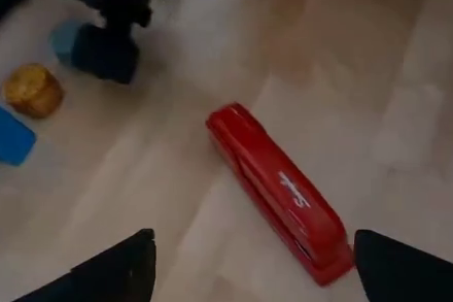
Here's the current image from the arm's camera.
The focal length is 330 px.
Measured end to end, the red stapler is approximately 17.9 centimetres.
